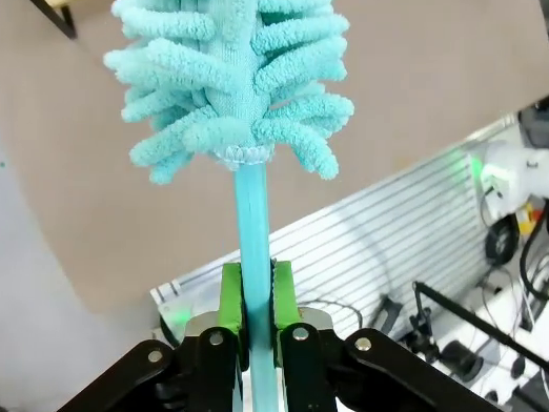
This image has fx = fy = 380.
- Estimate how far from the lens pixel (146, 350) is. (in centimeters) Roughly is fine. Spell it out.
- Ten centimetres.
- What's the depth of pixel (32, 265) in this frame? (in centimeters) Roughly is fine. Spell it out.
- One hundred twenty-nine centimetres.
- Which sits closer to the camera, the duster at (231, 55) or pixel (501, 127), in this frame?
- The duster at (231, 55).
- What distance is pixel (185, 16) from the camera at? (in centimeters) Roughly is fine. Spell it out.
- Nine centimetres.
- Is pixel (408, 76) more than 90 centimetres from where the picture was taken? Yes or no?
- No.
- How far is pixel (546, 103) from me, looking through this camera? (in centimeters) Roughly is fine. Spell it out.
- One hundred seventy-nine centimetres.
